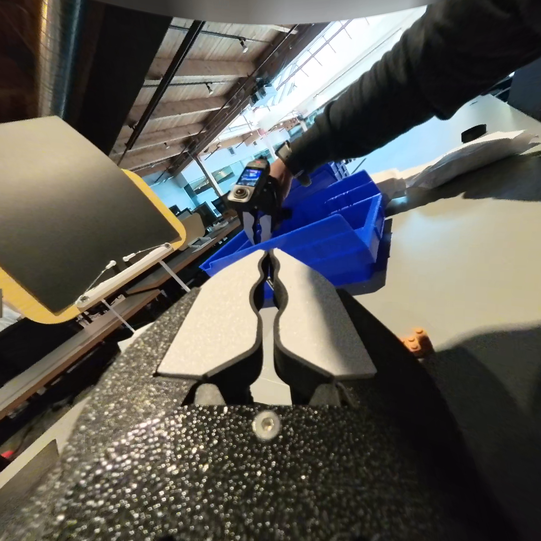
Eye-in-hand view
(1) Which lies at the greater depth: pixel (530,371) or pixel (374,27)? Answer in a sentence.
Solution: The farther one is pixel (374,27).
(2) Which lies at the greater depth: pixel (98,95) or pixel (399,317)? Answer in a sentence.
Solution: The farther one is pixel (98,95).
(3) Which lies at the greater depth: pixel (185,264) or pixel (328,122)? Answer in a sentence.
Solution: The farther one is pixel (185,264).
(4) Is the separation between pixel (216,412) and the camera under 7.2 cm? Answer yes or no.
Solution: yes
